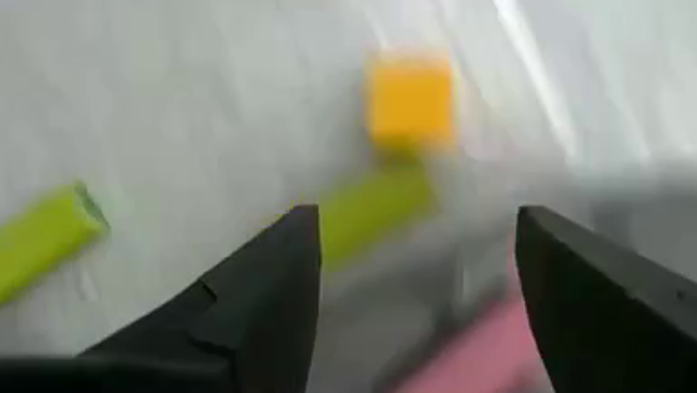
Between the pink block located at 462,379 and the lime block located at 372,207, how far is it?
A) 1.0 inches
B) 2.9 inches
C) 1.7 inches
B) 2.9 inches
At what distance from the camera does the yellow cube appear?
A) 5.4 inches
B) 8.5 inches
B) 8.5 inches
the yellow cube, width
A) 1.3 inches
B) 0.7 inches
A) 1.3 inches
please estimate depth for the pink block located at 462,379
A) 8.6 inches
B) 36.2 inches
C) 17.6 inches
D) 74.1 inches
A) 8.6 inches
